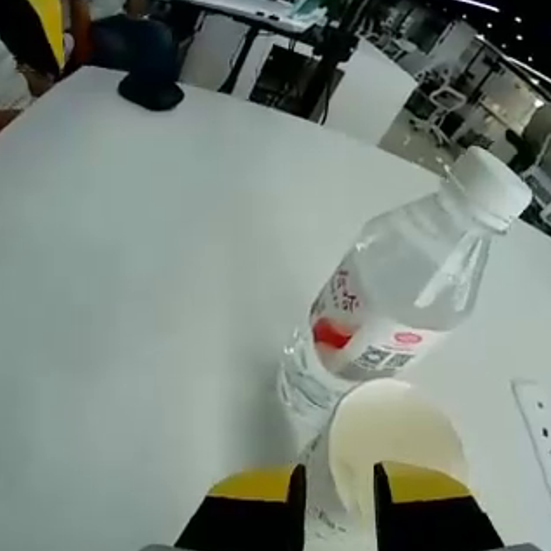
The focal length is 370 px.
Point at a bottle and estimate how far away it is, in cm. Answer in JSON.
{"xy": [402, 285], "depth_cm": 16.5}
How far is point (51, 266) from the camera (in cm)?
21.5
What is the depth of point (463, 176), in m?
0.144
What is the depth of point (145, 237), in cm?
27.6
